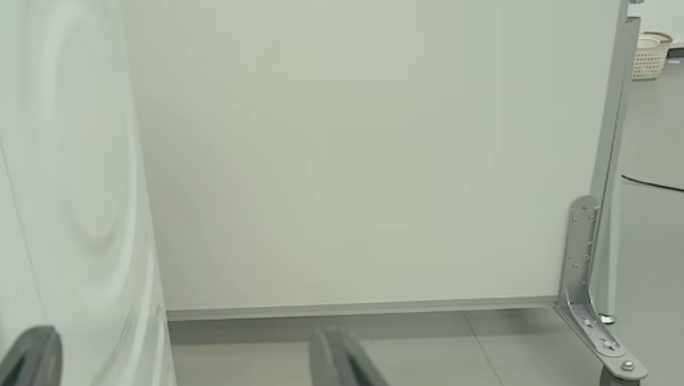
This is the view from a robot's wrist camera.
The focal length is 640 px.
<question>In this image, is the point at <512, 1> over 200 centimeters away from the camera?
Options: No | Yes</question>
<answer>No</answer>
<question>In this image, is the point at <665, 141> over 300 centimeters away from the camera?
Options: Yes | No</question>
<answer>No</answer>
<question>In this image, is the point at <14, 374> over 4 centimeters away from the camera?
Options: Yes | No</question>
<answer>Yes</answer>
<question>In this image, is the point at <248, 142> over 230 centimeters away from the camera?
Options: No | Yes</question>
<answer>No</answer>
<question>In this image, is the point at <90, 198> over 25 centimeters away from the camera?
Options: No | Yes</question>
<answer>Yes</answer>
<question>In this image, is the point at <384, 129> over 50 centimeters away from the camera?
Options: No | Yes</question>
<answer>Yes</answer>
